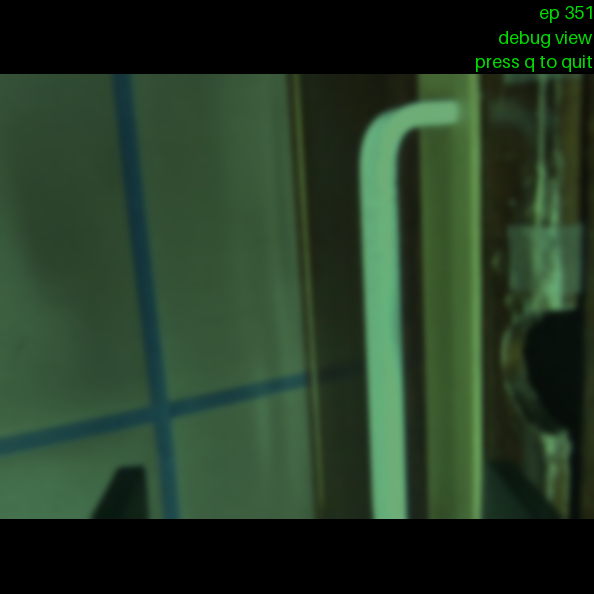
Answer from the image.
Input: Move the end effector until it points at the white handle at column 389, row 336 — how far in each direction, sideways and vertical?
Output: Go 2.9 centimetres to the right and 3.4 centimetres up.
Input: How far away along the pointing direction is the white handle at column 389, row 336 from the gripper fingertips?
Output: 3.2 centimetres from the fingertips.
